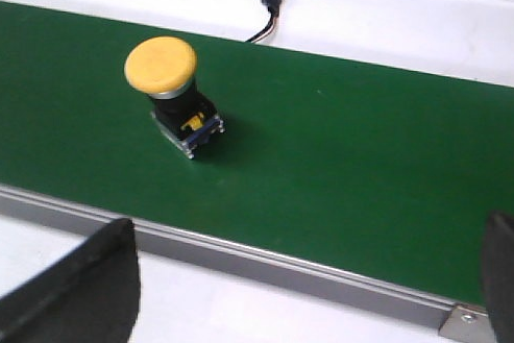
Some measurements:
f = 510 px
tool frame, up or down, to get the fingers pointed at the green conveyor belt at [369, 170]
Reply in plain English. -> For pointing at the green conveyor belt at [369, 170], the required vertical shift in the tool frame is down.
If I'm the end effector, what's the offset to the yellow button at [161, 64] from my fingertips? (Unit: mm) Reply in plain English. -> Roughly 78 millimeters to the left, 4 millimeters up and 152 millimeters forward.
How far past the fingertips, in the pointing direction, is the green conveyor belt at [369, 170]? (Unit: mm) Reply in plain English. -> Still 184 millimeters.
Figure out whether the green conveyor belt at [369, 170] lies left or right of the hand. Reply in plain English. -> Should be right.
